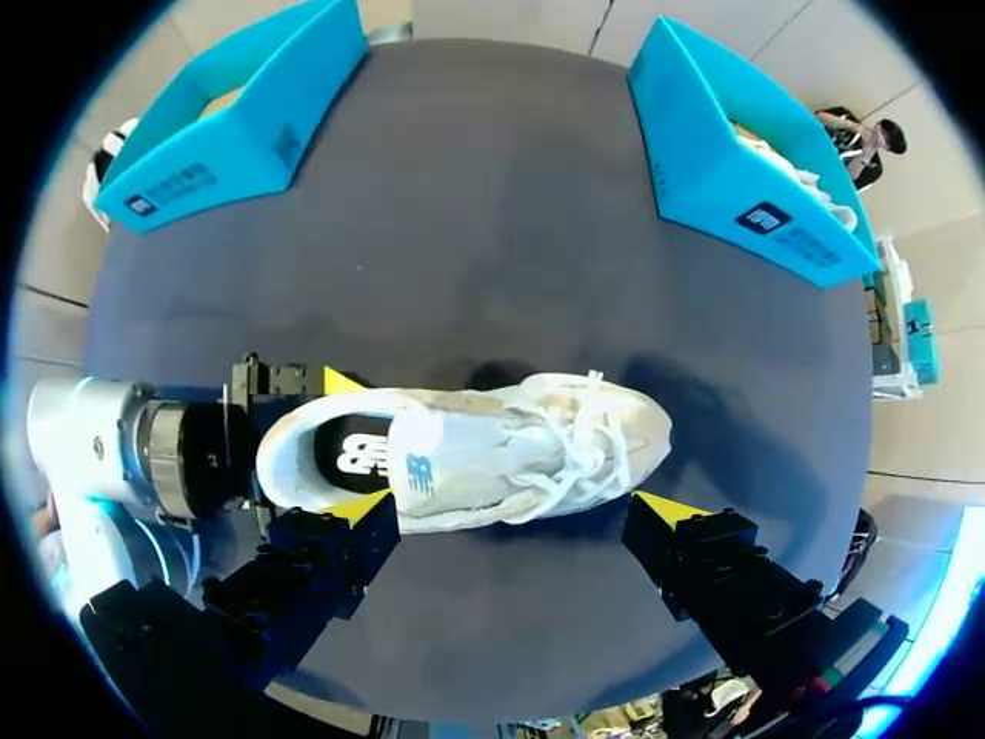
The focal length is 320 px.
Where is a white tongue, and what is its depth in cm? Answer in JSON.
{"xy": [450, 461], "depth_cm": 16.6}
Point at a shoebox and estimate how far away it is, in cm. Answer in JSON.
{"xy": [771, 224], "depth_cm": 24.4}
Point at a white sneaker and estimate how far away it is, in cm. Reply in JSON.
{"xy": [551, 445], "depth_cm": 17.2}
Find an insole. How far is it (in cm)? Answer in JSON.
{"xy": [350, 442], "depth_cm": 20.3}
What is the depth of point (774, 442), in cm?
30.9
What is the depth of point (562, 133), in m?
0.289
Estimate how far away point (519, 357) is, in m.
0.269
